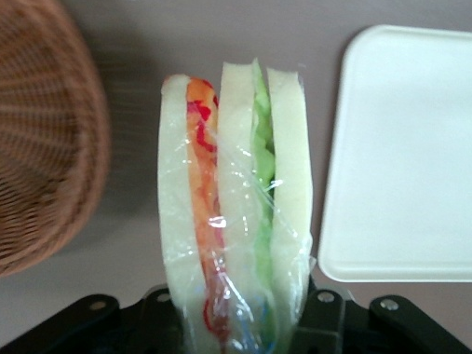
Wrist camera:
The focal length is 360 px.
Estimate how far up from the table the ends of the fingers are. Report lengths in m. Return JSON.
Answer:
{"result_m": 0.184}
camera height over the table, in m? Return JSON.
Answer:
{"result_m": 0.319}
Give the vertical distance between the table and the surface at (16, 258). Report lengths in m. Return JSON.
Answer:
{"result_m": 0.050}
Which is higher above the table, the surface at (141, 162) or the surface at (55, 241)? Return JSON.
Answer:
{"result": "surface at (55, 241)"}
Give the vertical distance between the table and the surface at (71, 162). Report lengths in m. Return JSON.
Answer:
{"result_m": 0.016}
